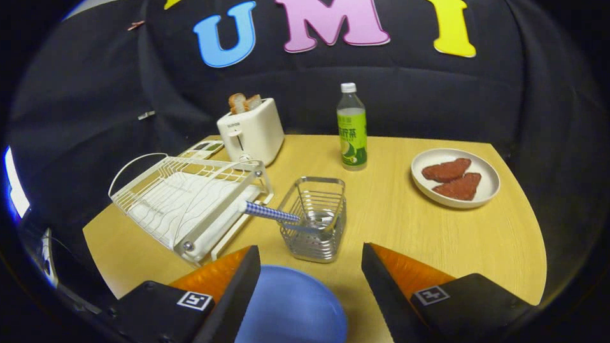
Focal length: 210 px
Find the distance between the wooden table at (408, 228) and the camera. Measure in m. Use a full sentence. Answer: The distance from the camera to the wooden table at (408, 228) is 0.289 metres.
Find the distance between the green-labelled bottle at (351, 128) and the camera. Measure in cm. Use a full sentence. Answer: Measured from the camera, the green-labelled bottle at (351, 128) is 40.6 centimetres away.
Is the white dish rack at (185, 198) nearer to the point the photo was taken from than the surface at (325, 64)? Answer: Yes
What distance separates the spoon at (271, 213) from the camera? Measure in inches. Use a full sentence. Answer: Measured from the camera, the spoon at (271, 213) is 8.8 inches away.
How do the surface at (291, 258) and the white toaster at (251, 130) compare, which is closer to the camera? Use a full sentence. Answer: In this photo, of the surface at (291, 258) and the white toaster at (251, 130), the one closer to the camera is the surface at (291, 258).
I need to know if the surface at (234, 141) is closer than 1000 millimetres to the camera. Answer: Yes
